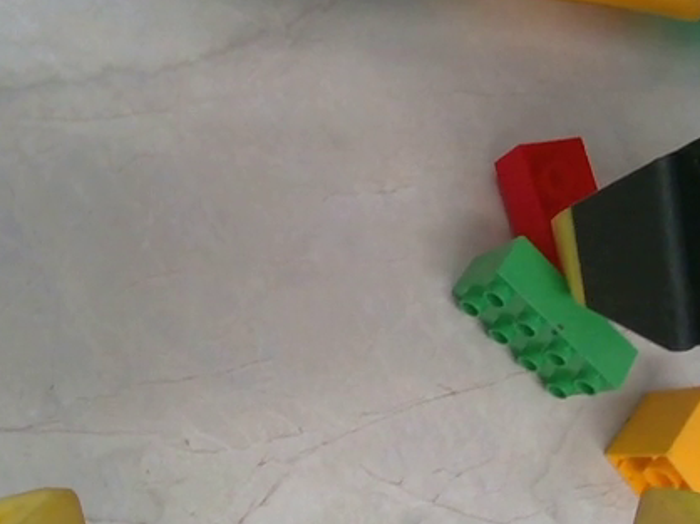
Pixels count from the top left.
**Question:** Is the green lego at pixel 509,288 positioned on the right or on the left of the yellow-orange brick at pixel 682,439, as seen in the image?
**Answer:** left

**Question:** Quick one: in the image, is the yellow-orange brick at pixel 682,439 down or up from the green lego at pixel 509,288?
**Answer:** down

